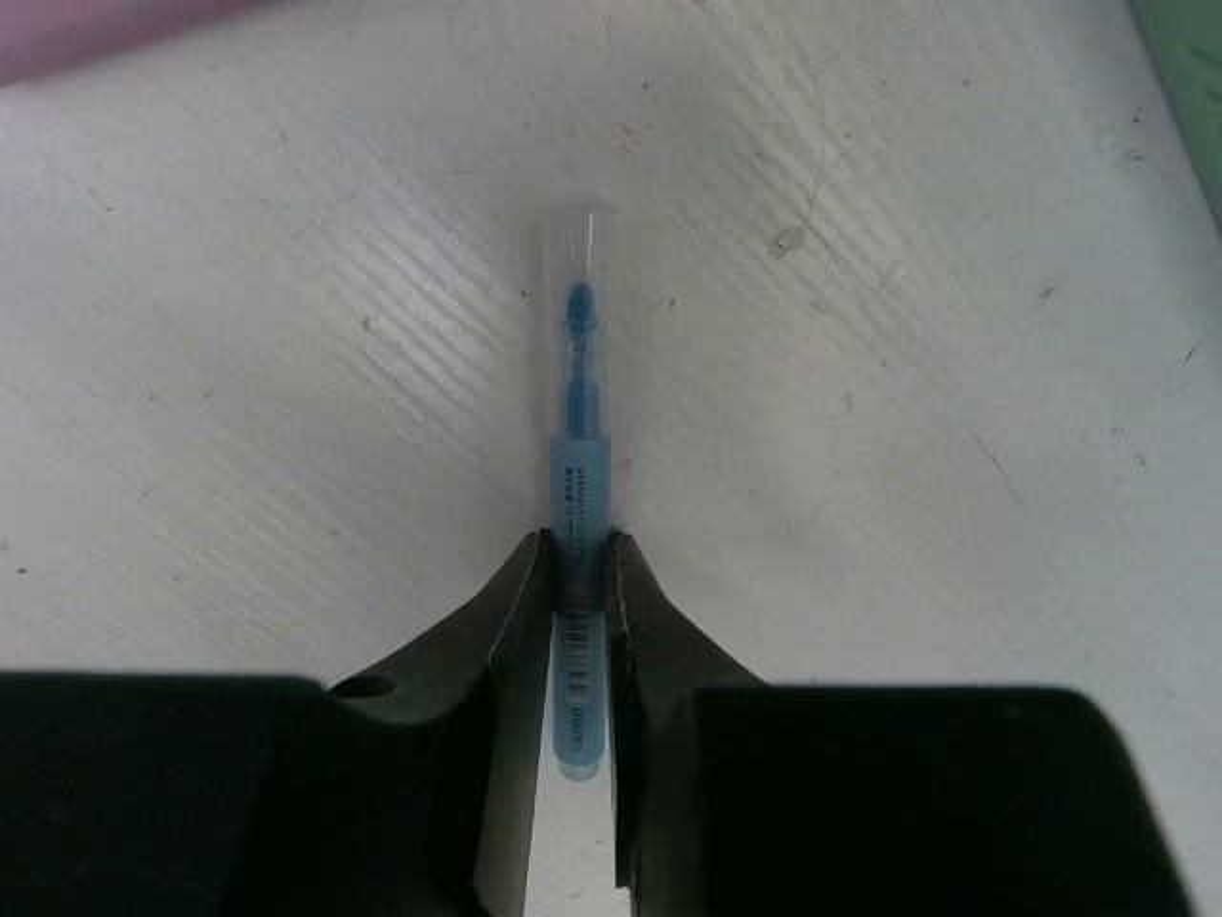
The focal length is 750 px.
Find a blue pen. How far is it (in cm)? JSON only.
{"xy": [579, 228], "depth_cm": 12.4}
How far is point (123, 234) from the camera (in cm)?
12.5
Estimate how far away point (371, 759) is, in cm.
4.2
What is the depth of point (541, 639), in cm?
12.9
